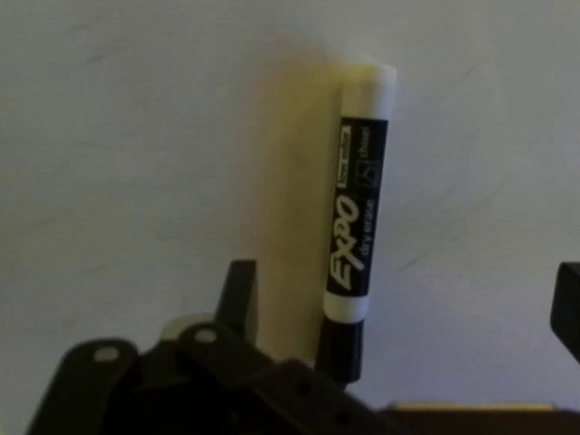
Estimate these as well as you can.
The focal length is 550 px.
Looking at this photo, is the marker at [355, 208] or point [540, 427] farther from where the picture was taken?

The marker at [355, 208]

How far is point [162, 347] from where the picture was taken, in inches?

4.8 inches

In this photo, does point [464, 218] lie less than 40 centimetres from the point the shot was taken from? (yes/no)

Yes

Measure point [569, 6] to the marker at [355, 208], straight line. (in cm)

11.5 centimetres

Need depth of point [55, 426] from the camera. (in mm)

90 millimetres

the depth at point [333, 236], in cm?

20.5 centimetres

